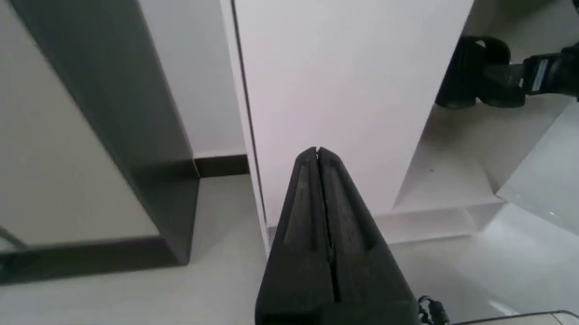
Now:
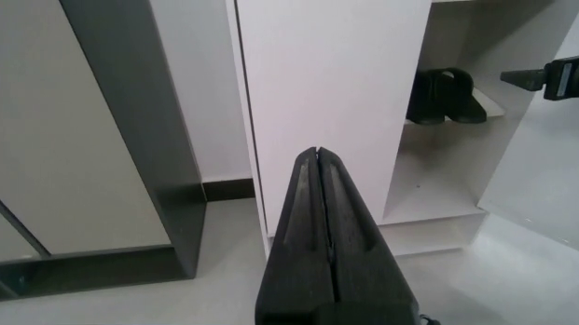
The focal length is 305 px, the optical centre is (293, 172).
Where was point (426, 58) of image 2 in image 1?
hidden
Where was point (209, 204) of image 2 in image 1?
[202, 180]
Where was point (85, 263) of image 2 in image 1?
[69, 248]
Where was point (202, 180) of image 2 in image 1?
[194, 155]
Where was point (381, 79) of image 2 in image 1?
[412, 57]
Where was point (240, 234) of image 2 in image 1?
[236, 215]
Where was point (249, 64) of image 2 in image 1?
[247, 37]
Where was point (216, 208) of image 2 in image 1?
[211, 185]
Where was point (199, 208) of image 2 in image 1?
[191, 185]
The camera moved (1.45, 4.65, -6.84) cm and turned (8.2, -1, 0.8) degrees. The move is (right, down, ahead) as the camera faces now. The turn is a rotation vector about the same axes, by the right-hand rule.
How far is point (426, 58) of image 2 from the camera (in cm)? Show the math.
In image 1: hidden, so can't triangulate
Depth by eye ≈ 65.3 cm
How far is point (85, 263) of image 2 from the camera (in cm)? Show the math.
In image 1: (69, 248)
Lens distortion: small
Without the rotation = (69, 248) rotated by (-8.2, 1, -0.8) degrees = (68, 298)
Shift in y = 298 − 263 = 35 px
Pixels from centre = 298 − 172 = 126 px
Depth = (focal length × move down − pixels from centre × move ahead) ÷ shift = (305 × 4.65 − 126 × (-6.84)) ÷ 35 = (1418.25 − (-861.84)) ÷ 35 = 2280.09 ÷ 35 = 65.1 cm
